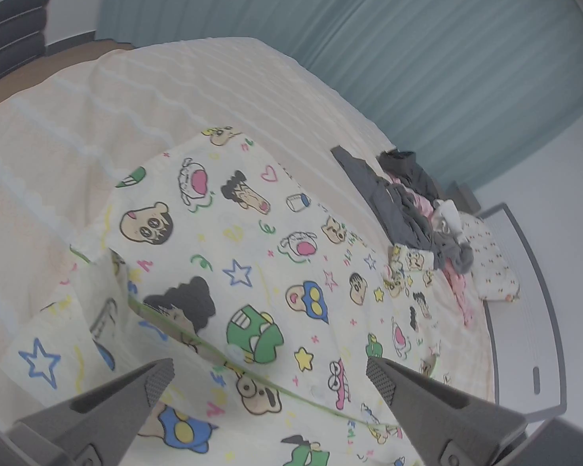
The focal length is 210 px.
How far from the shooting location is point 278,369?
0.138m

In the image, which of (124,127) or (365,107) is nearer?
(124,127)

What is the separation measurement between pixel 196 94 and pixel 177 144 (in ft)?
0.494

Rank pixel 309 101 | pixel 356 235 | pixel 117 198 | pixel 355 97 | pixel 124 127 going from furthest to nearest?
pixel 355 97, pixel 309 101, pixel 356 235, pixel 124 127, pixel 117 198

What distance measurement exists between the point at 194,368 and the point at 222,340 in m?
0.032

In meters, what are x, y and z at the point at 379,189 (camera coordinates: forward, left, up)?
(0.434, -0.192, 0.096)

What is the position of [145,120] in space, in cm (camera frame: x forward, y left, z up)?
(20.2, 17.5, 14.6)

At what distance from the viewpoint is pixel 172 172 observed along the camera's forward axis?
0.616 ft

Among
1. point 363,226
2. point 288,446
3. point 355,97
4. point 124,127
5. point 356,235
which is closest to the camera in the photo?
point 288,446

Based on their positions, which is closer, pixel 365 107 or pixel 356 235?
pixel 356 235

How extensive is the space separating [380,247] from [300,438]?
332mm

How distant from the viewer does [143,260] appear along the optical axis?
0.426ft

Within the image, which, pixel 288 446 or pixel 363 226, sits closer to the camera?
pixel 288 446

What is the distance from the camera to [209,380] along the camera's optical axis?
10.0 cm

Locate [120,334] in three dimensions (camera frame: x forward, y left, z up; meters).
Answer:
(0.084, 0.097, -0.056)

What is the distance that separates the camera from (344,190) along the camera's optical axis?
0.398 metres

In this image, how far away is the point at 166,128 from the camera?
0.215 meters

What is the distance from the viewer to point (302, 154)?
1.213 feet

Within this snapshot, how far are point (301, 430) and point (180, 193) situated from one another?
0.234m

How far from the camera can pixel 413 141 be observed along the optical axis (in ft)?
4.567

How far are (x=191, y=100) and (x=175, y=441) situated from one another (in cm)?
39.7

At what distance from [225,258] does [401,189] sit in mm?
559

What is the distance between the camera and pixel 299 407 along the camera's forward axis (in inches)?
4.79
